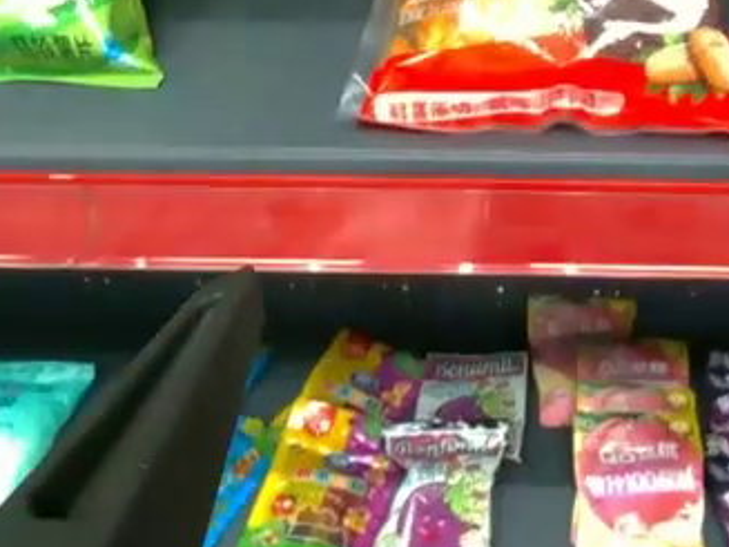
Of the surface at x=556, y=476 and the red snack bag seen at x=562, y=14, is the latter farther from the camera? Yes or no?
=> no
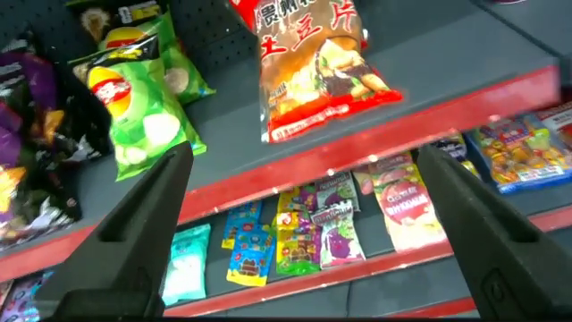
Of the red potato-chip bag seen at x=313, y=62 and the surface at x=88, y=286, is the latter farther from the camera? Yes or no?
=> no
